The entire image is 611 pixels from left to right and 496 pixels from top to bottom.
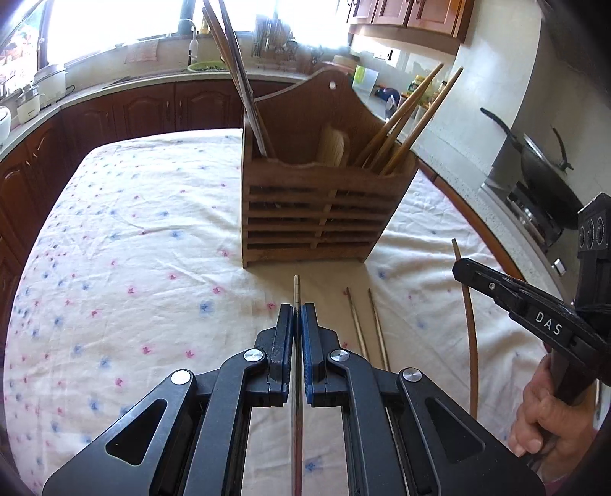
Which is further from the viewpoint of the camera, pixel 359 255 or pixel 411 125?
pixel 411 125

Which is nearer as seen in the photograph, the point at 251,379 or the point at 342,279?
the point at 251,379

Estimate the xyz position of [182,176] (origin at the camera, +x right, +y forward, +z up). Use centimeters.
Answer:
(-16.7, 31.3, 11.1)

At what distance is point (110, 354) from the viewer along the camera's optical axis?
0.14 meters

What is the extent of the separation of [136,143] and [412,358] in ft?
1.87

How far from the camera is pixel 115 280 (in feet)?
0.60

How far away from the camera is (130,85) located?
2.340ft

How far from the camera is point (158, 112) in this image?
0.90 m

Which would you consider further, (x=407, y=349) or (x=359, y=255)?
(x=359, y=255)

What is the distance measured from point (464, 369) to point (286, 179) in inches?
10.57

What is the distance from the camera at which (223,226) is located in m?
0.26

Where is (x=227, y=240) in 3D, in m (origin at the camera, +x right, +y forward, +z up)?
(-0.072, 0.248, 0.011)

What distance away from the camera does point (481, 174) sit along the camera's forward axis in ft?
1.79

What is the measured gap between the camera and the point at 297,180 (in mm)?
166

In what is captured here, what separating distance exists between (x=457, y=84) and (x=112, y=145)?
1117 mm

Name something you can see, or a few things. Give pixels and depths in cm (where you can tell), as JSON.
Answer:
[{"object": "metal chopstick", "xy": [297, 301]}, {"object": "slatted wooden holder", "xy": [317, 214], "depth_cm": 19.6}, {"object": "floral tablecloth", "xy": [134, 248], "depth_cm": 21.4}]

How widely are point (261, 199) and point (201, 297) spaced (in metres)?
0.10

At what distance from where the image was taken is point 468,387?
0.560 feet
